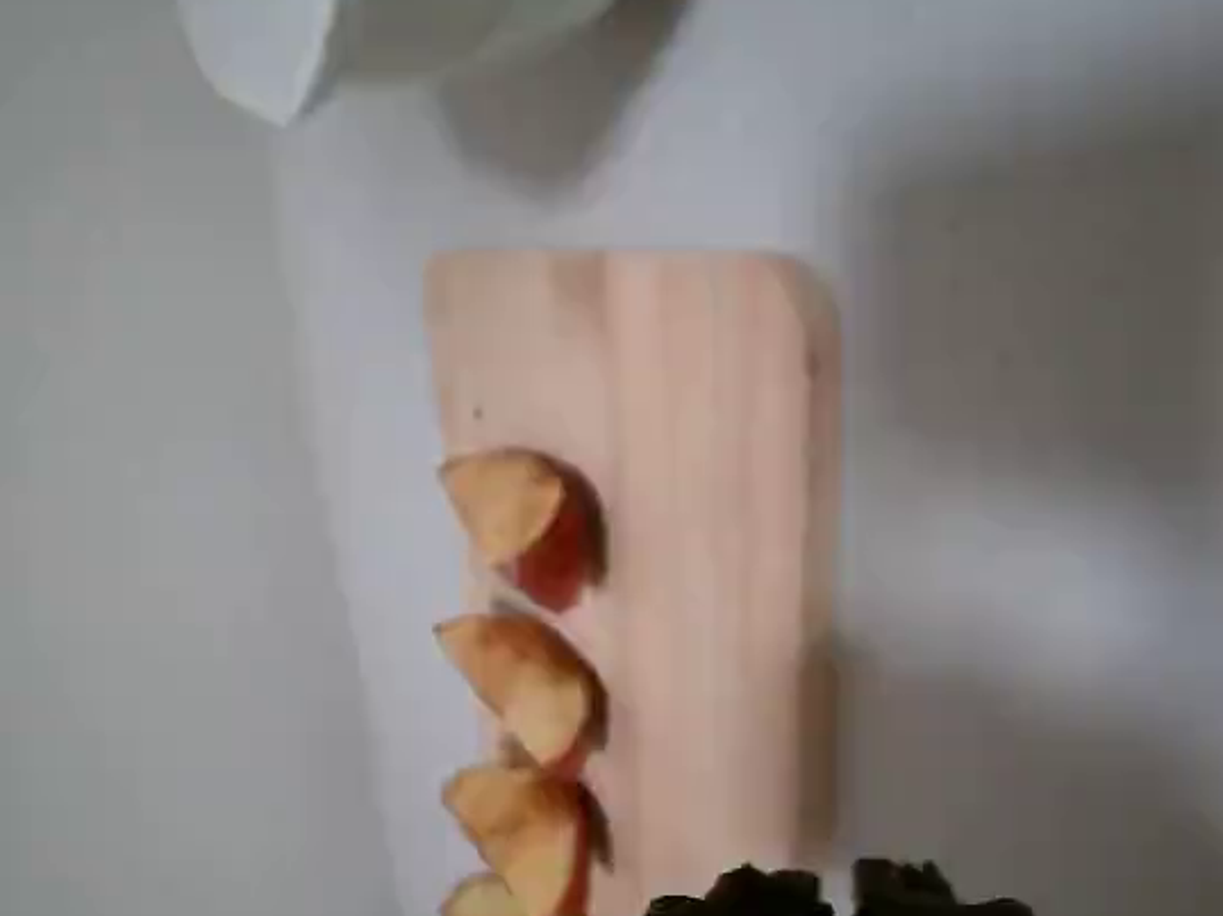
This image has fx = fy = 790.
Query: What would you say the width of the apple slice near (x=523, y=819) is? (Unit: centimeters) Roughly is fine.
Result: 2 cm
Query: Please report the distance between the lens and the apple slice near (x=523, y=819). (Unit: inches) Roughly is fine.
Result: 6 in
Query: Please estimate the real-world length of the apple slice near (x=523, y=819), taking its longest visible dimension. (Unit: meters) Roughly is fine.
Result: 0.04 m
